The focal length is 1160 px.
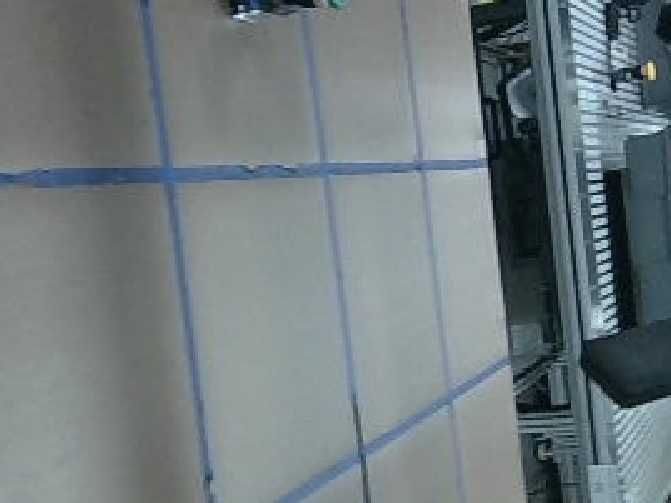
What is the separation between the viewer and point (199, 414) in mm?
746

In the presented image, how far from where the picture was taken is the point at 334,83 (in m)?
1.005

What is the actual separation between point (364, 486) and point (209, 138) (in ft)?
1.136

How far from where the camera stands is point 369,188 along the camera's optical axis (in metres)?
1.054

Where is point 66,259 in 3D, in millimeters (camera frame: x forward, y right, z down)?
(639, -145, 4)

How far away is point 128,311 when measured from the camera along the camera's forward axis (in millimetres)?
688

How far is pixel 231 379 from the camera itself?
787 mm

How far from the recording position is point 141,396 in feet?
2.260

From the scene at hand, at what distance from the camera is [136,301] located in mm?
694

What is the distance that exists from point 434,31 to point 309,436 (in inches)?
21.66

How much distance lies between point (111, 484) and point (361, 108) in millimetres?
499

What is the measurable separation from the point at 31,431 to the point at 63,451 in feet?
0.090

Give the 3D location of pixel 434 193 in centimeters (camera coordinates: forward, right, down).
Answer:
(121.1, 10.3, -6.0)

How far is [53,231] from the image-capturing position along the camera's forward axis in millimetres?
633

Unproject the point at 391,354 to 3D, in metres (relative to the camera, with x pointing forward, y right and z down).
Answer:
(1.063, 0.052, 0.095)

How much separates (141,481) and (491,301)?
0.752 m

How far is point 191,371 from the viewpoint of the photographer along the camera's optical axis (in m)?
0.741
